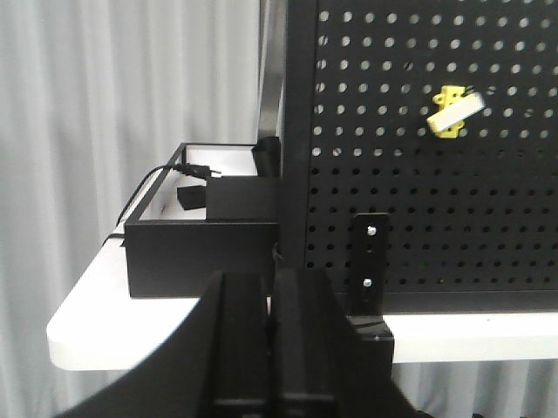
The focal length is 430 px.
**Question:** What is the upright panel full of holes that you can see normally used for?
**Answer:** It is normally used for mounting or fastening things onto it.

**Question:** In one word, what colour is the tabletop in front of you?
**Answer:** White

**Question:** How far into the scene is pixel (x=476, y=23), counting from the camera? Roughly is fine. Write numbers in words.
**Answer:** thirty-one centimetres

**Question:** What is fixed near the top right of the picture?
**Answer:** It is a small yellow piece with a pale, cream-coloured plate on it, though I can't tell exactly what it is.

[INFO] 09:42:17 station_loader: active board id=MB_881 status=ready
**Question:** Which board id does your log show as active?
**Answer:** MB_881

